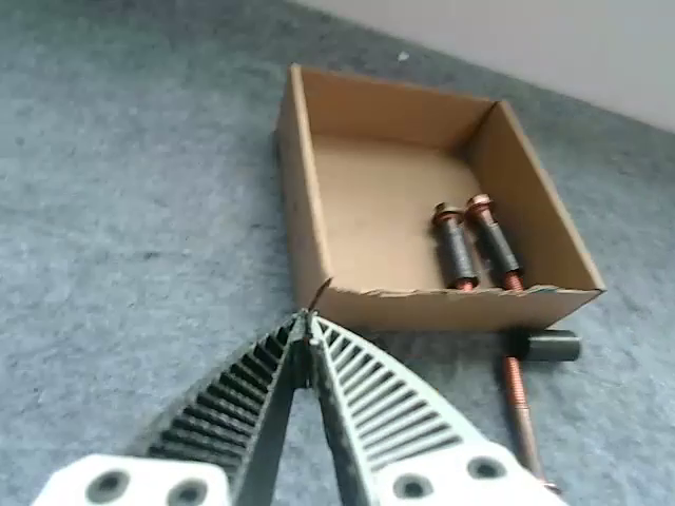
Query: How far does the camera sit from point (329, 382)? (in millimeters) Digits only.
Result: 106
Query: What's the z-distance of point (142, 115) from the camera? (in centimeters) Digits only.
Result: 29.8
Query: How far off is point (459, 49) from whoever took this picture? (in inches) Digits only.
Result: 17.5
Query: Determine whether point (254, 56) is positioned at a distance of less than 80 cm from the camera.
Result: yes
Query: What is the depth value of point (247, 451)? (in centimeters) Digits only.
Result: 8.3
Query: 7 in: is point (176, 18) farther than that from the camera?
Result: yes
